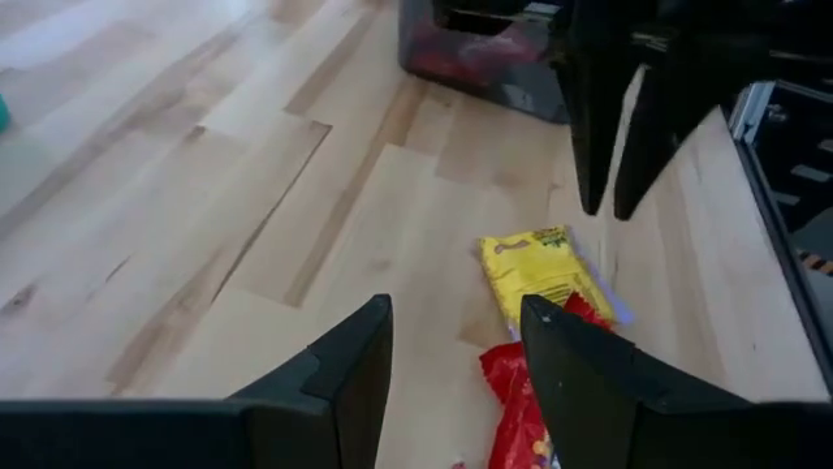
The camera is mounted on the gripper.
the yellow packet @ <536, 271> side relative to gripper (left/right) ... right
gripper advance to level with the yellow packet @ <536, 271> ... 13.6 centimetres
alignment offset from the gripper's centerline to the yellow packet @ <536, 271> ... right: 6.0 centimetres; down: 5.0 centimetres
